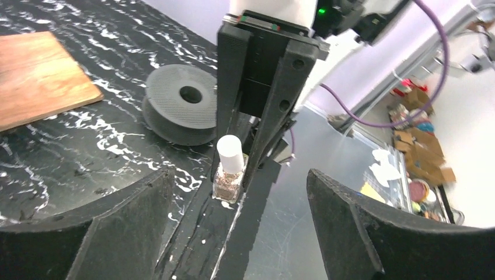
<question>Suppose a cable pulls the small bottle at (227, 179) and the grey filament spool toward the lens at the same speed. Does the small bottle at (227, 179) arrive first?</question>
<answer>yes</answer>
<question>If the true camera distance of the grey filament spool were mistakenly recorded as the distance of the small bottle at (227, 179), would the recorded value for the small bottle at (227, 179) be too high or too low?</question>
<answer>too high</answer>
